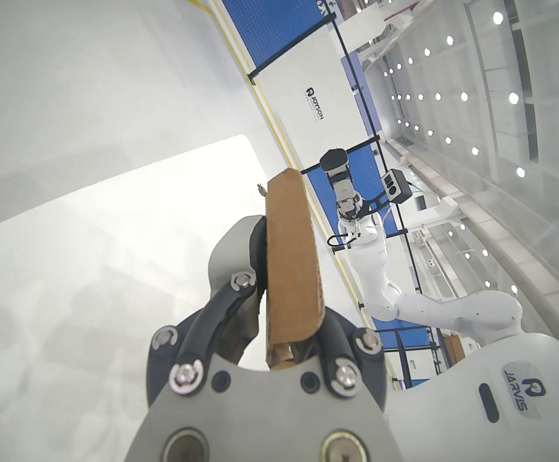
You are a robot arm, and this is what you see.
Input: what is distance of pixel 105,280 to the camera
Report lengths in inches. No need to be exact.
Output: 9 inches.
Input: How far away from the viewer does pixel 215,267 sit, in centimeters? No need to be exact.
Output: 10 centimeters.
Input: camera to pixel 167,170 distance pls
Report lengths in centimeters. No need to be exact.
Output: 36 centimeters.
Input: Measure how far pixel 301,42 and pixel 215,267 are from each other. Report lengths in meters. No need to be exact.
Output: 3.22 meters.
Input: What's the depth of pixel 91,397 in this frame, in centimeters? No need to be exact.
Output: 19 centimeters.
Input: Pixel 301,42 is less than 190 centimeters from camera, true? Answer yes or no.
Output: No.
